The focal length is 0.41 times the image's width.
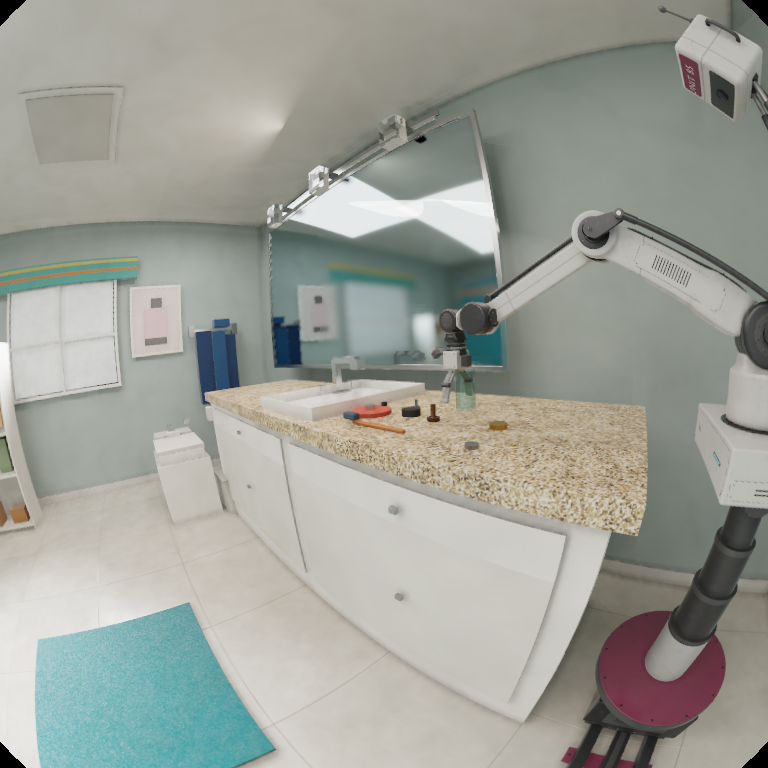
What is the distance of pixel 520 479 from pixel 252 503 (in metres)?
1.66

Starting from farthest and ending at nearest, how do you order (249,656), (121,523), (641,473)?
(121,523) > (249,656) > (641,473)

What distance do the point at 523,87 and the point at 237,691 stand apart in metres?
3.04

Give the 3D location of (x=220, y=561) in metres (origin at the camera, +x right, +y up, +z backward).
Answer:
(-0.968, -1.051, -1.496)

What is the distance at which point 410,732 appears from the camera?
21.96 inches

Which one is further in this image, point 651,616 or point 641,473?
point 651,616

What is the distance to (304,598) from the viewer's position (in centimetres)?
126.2

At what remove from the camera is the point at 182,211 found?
2386mm

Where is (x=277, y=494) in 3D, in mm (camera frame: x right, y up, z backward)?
(-493, -512, -1349)

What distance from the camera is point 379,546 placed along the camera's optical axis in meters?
0.85

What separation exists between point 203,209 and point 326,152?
1472mm

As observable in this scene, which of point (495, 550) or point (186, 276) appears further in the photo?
point (186, 276)

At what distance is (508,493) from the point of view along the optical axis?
52.0 cm

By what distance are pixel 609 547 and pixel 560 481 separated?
122.8cm

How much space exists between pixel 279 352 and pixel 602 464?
2.60 meters

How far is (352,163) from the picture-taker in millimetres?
1706

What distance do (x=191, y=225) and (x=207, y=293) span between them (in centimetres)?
81.1

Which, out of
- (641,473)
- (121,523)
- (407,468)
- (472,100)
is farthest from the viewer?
(121,523)

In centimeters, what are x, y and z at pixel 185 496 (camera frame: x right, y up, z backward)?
(-145.4, -82.4, -190.1)

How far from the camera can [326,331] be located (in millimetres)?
2124

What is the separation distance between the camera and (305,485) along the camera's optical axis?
43.96 inches

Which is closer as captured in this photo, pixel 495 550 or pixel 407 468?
pixel 495 550

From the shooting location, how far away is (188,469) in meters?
1.93
